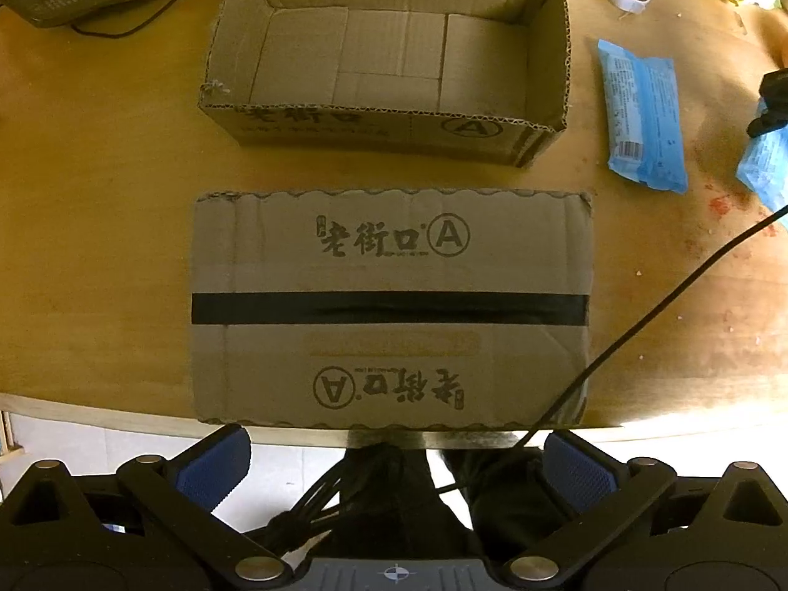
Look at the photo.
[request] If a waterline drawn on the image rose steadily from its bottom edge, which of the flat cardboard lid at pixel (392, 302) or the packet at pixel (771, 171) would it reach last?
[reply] the packet
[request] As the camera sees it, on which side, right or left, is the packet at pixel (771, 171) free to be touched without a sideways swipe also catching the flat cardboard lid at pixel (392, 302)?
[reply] right
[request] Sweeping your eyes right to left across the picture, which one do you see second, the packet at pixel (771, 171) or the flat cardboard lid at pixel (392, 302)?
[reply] the flat cardboard lid
